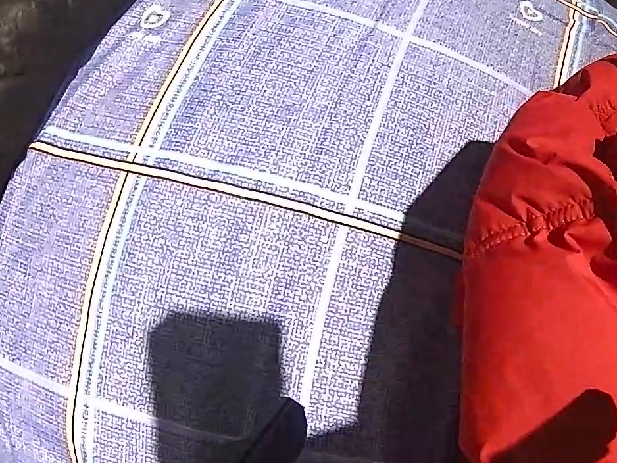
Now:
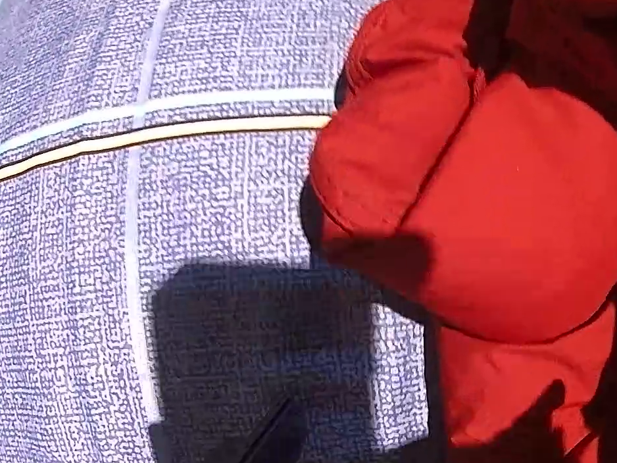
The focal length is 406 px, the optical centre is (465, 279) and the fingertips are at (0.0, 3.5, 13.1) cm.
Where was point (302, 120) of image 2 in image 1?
[451, 252]
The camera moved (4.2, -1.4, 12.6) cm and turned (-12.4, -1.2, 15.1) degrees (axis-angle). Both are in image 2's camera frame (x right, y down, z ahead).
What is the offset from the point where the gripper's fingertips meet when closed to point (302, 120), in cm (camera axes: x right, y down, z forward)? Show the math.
In image 1: (451, 252)
Lens distortion: too large to triangulate
Estimated depth ≈ 13.6 cm
Right of the camera ≈ -6.2 cm
Down from the camera ≈ -6.0 cm
Offset = (right, down, depth) - fingertips = (-6.2, -6.0, 13.6) - (0.0, 3.5, 13.1) = (-6.2, -9.5, 0.5) cm
Between the fingers? no
